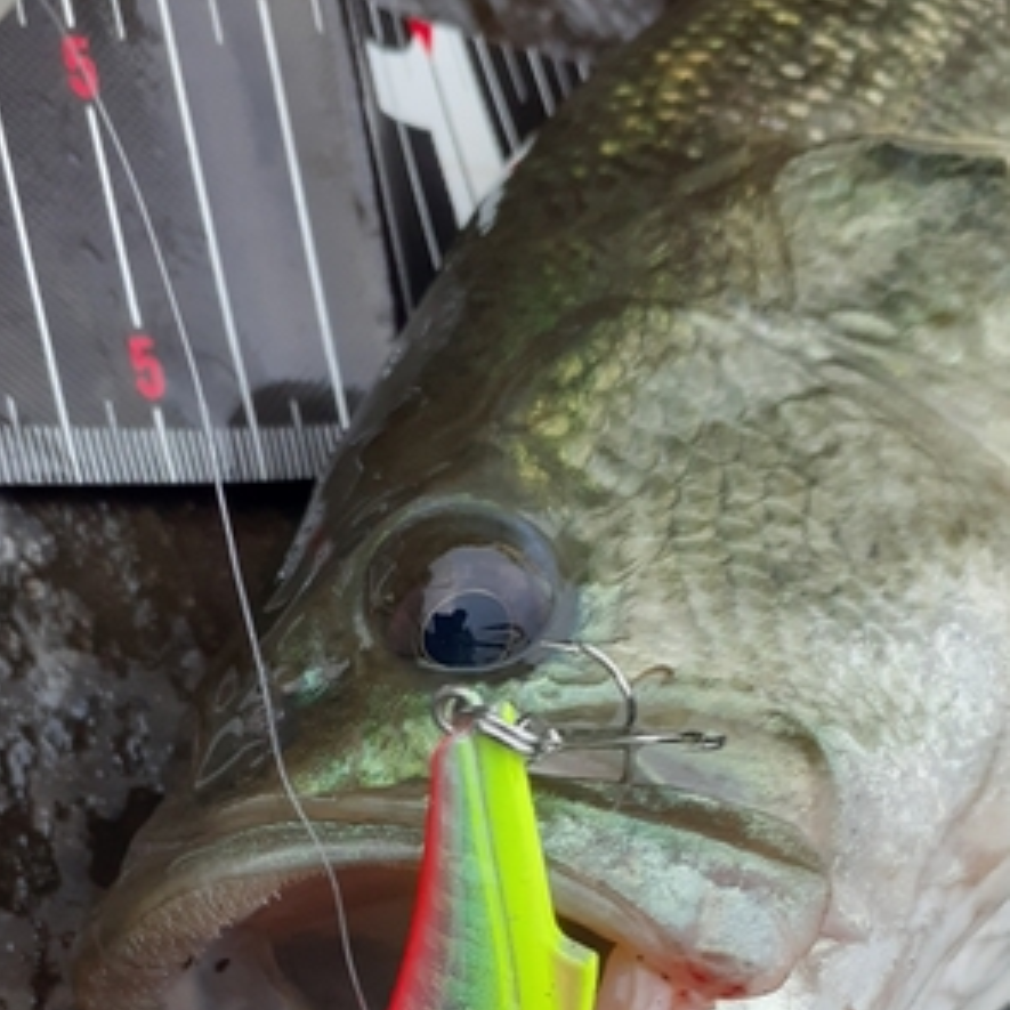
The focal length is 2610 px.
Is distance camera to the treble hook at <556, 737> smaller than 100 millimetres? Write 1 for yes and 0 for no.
0
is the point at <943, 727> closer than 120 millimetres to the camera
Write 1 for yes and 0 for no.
0
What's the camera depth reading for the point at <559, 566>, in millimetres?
274 millimetres
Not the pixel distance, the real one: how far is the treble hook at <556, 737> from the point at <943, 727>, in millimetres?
51 millimetres
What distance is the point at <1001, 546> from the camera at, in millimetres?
286 millimetres
